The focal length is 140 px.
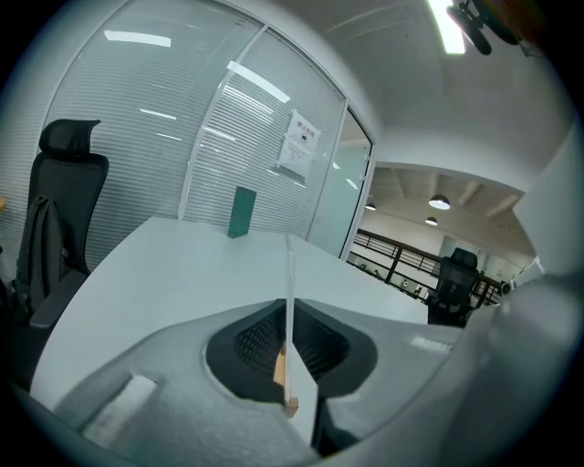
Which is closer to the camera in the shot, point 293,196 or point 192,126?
point 192,126

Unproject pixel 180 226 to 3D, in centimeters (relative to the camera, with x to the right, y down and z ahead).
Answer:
(-54.5, -2.5, 58.2)

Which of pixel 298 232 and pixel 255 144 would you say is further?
pixel 298 232

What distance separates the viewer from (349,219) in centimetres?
197.5

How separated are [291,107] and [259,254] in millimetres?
1109

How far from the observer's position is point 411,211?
12.597 ft

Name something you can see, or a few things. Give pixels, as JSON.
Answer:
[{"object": "wooden holder", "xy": [279, 369]}, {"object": "card", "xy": [289, 291]}]

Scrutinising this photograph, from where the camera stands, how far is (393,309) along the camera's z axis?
1.226 ft

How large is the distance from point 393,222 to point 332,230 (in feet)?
13.575

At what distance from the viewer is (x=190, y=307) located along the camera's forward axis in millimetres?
209

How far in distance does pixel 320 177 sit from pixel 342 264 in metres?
0.873

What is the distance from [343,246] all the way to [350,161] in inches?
49.63

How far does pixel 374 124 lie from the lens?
5.178 feet

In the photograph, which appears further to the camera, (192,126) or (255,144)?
(255,144)

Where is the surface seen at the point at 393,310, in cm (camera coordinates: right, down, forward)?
(36.1, 27.3, 36.9)

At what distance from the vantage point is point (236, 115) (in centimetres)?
67.2

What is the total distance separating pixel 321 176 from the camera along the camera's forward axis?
126.6 centimetres

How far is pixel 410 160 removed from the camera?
1481 mm
